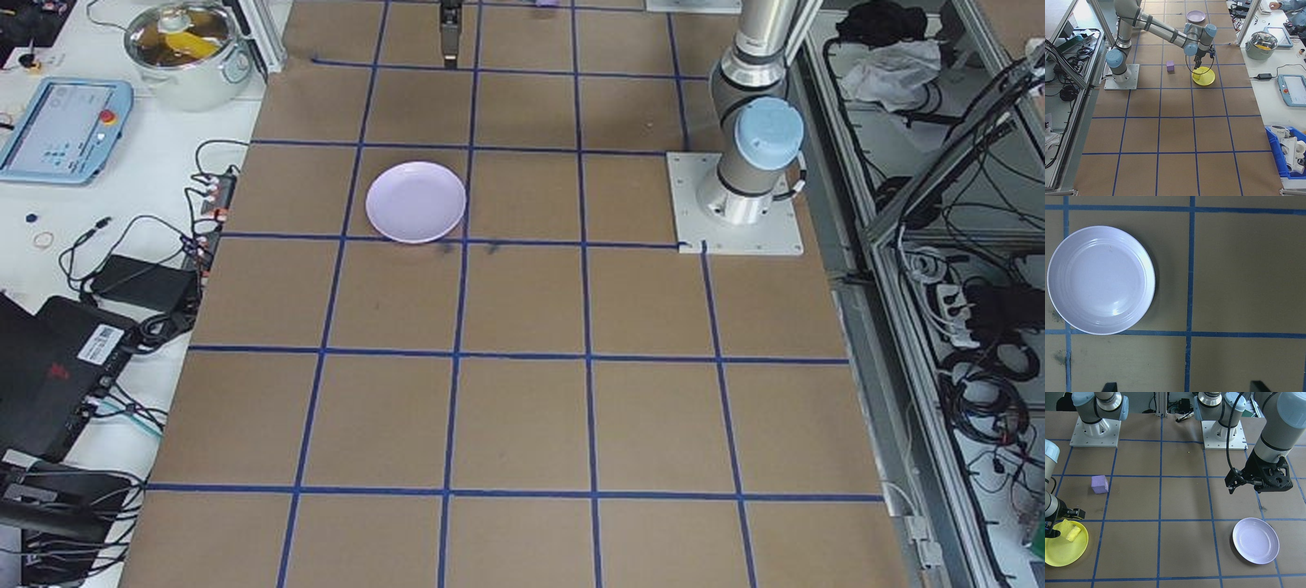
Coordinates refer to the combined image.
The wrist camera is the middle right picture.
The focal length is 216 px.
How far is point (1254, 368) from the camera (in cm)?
43.6
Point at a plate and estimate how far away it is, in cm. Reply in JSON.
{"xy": [1100, 279], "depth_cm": 42.0}
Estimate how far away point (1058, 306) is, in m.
0.402
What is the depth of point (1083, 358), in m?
0.436
